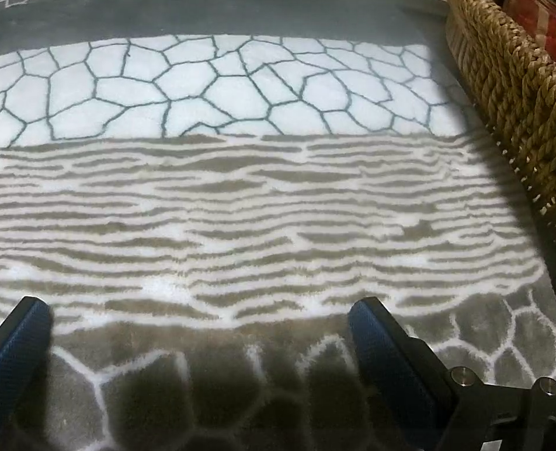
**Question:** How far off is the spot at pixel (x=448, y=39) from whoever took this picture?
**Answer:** It's about 20.2cm away.

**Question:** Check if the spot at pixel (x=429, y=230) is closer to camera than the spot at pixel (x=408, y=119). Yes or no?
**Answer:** Yes.

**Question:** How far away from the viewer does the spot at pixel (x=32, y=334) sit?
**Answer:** Somewhere near 8.4cm.

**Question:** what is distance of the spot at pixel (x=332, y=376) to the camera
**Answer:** Approximately 10.7cm.

